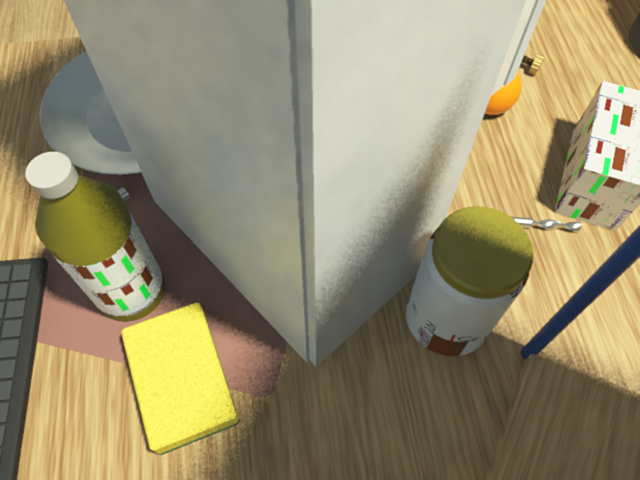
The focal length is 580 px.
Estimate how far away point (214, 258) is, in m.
0.560
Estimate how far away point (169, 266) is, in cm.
58.0
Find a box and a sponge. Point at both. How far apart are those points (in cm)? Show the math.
Box: at (604, 160), depth: about 54.7 cm
Sponge: at (178, 379), depth: about 49.7 cm
Gap across the image: about 43.4 cm
Depth gap = 54.7 - 49.7 = 5.0 cm
Straight-line distance = sqrt(gap across the image^2 + depth gap^2) = sqrt(43.4^2 + 5.0^2) = 43.7 cm
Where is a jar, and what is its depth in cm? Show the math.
Pixel: (468, 279)
Opposite edges: (425, 250), (506, 310)
Span in the image = sqrt((506 - 425)^2 + (310 - 250)^2) = 101 px
Actual span: about 7.6 cm
Depth = focal length * actual span / span in the image = 580 * 7.6 / 101 = 43.6 cm
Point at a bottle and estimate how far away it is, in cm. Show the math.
Pixel: (95, 239)
Opposite edges: (60, 263), (126, 206)
Span in the image = sqrt((126 - 60)^2 + (263 - 206)^2) = 87 px
Actual span: about 6.5 cm
Depth = focal length * actual span / span in the image = 580 * 6.5 / 87 = 43.3 cm
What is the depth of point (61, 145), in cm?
62.8
